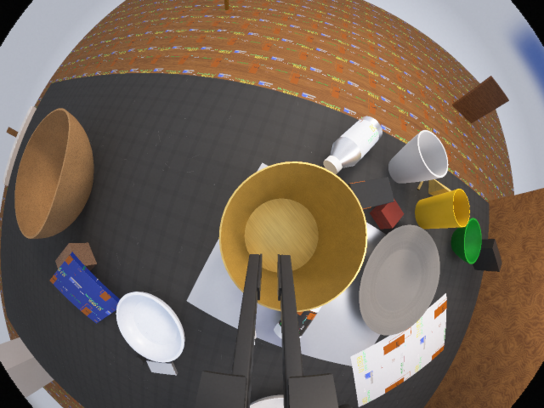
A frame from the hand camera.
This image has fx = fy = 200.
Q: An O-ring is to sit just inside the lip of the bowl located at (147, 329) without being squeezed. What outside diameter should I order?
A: 5 inches
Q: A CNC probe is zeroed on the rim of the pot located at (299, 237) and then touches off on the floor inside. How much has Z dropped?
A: 5 inches
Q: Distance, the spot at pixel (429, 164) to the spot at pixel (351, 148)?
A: 7 inches
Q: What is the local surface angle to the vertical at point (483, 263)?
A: 0 deg
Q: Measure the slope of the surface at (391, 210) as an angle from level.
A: 0 deg
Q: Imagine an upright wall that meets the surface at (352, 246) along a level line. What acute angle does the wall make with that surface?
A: 3 deg
